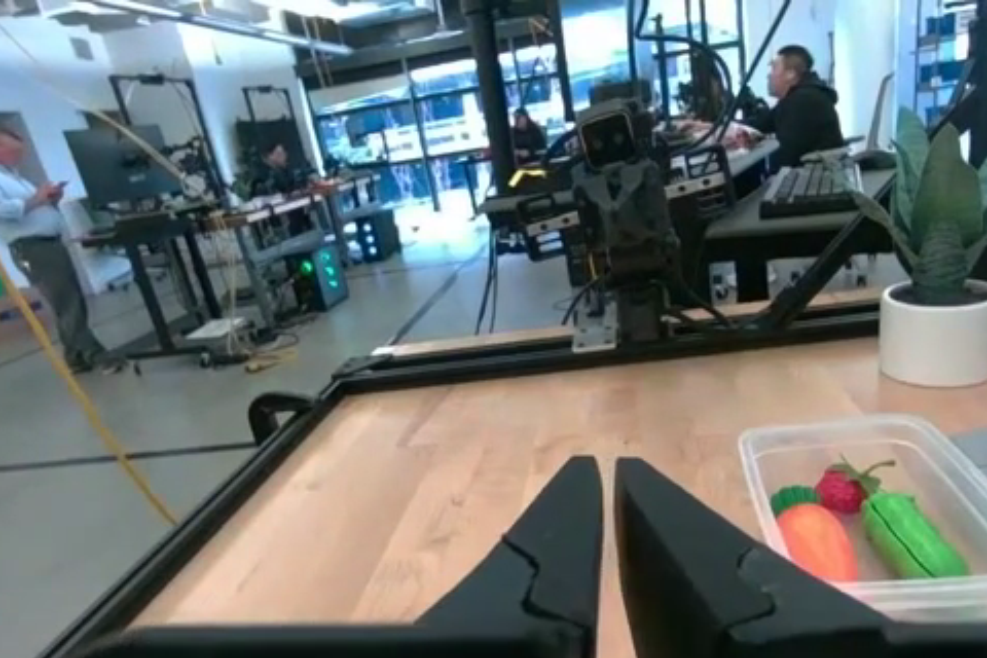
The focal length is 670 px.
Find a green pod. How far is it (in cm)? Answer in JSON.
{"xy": [907, 541], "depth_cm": 35.8}
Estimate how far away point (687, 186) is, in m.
0.560
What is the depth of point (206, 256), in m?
4.570
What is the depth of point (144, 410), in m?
3.551
